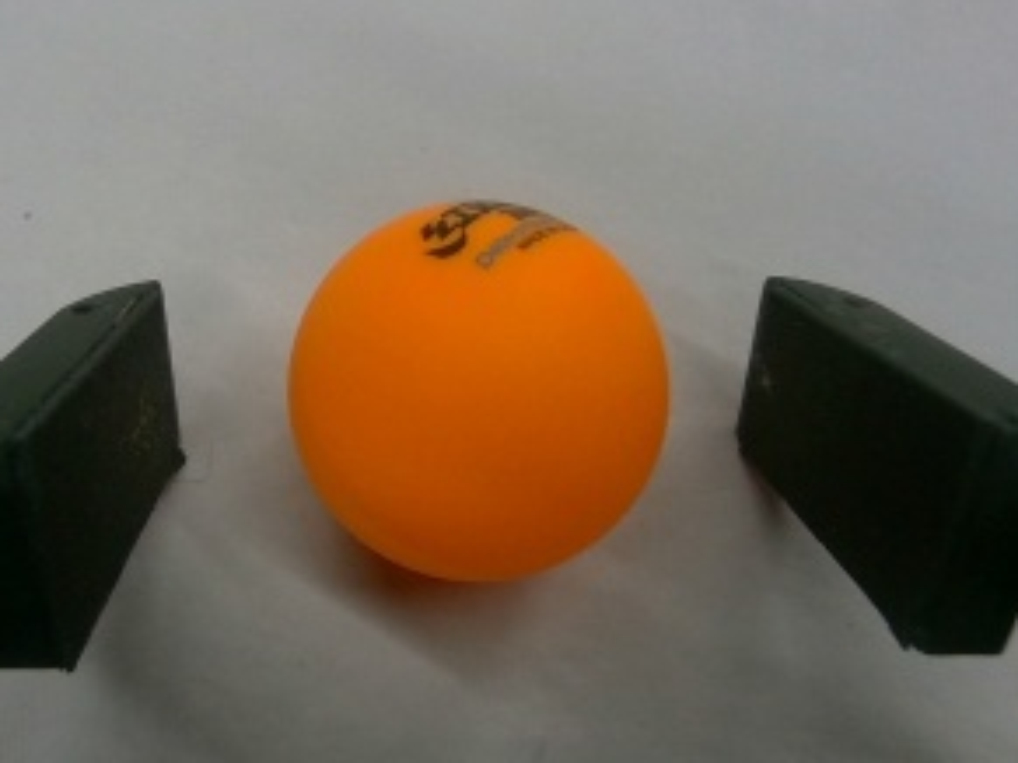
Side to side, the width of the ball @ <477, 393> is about 1.6 inches.
